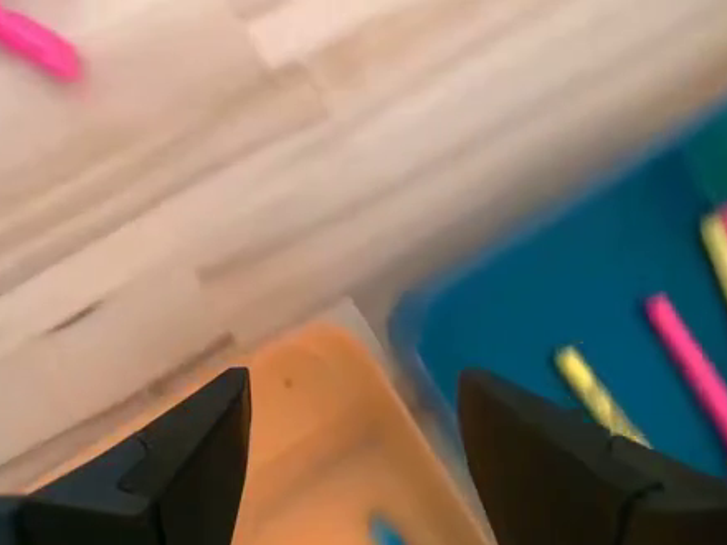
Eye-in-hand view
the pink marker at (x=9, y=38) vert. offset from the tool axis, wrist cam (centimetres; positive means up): 8.1
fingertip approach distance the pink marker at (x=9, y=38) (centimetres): 12.6
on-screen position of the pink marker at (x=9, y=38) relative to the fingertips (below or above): above
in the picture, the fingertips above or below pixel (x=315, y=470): above
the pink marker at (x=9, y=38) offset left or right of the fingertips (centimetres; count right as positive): -12.5
